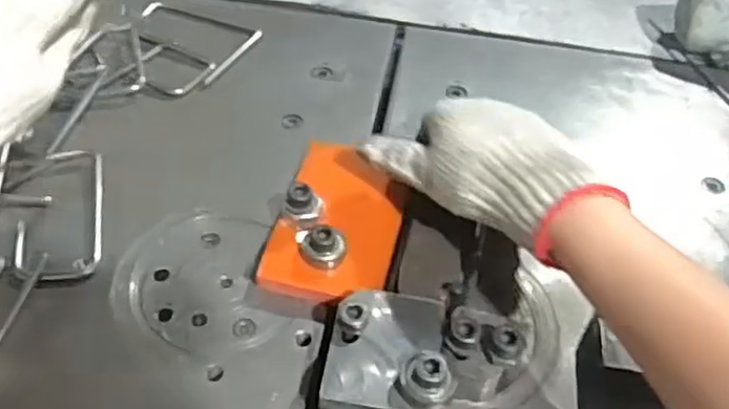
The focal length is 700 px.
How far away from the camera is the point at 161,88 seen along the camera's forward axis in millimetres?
541

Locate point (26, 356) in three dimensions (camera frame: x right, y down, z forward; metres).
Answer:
(-0.187, 0.084, 0.387)

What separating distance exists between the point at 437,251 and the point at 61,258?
0.755 feet

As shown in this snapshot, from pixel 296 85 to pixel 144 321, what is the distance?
0.23 m

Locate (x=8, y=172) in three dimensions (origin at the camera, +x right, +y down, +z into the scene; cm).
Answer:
(-23.7, -2.1, 46.6)

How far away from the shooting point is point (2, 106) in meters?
0.31

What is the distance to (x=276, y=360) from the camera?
0.40 m

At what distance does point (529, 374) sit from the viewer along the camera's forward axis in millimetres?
396

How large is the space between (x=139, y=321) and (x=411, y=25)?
0.36 metres

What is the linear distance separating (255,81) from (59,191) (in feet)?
0.57

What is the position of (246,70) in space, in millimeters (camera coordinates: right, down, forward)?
(-96, -108, 566)

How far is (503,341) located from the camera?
361mm

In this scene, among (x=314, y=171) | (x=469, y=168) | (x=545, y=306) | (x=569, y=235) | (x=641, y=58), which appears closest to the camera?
(x=569, y=235)

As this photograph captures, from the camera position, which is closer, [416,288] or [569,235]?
[569,235]

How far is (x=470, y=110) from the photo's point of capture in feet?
1.38

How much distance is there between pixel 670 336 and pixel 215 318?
24.6 centimetres

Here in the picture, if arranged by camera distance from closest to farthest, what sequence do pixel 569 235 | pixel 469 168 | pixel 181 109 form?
pixel 569 235
pixel 469 168
pixel 181 109

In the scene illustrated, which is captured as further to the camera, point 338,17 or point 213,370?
point 338,17

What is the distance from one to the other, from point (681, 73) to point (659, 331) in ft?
1.19

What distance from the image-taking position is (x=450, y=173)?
0.39 metres

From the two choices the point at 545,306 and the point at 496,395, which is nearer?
the point at 496,395

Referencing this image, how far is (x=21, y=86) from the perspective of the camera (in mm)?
315

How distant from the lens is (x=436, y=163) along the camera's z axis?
403 mm
